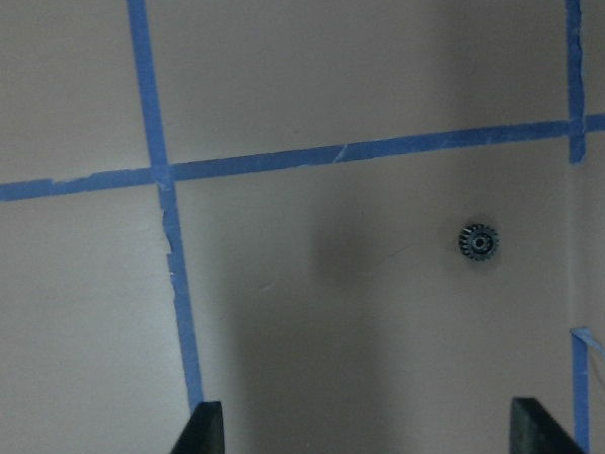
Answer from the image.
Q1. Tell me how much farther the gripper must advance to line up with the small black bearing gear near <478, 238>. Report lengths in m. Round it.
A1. 0.13 metres

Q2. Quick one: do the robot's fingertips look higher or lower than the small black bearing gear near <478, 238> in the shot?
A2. lower

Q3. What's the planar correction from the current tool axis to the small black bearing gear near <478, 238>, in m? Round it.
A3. 0.08 metres to the right, 0.04 metres up

